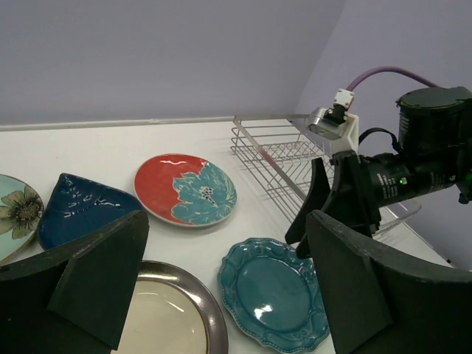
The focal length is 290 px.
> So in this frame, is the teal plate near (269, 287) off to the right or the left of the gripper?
right
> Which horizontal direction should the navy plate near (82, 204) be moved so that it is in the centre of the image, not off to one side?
right
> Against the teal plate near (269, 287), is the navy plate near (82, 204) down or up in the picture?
up
